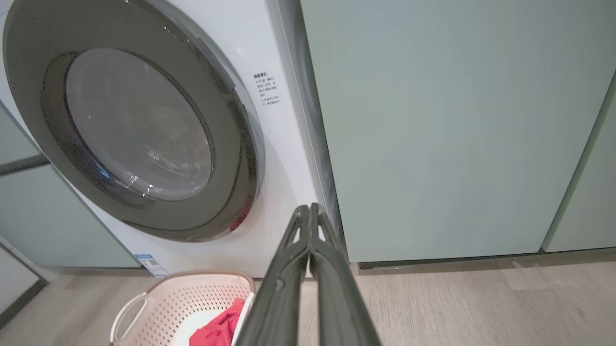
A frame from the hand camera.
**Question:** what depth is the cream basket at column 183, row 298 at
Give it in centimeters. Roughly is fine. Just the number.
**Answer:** 60

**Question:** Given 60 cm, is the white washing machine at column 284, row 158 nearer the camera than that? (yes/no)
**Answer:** yes

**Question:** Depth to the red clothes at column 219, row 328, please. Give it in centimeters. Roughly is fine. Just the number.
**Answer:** 48

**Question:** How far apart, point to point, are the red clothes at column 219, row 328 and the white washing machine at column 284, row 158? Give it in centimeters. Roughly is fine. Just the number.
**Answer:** 38

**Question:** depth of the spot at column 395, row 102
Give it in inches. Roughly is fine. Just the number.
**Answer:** 14

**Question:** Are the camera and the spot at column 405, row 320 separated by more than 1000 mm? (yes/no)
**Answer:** no

